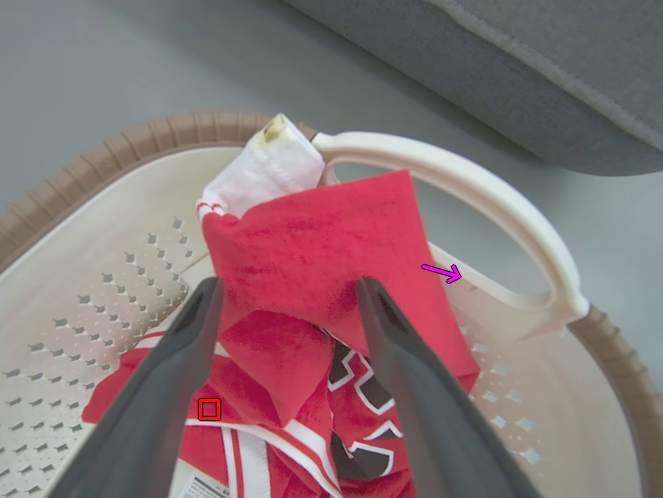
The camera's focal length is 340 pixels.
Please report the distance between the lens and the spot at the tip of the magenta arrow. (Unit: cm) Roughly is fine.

About 14 centimeters.

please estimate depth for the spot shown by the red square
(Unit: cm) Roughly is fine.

About 15 centimeters.

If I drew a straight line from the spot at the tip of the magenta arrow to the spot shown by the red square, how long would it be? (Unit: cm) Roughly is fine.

About 13 centimeters.

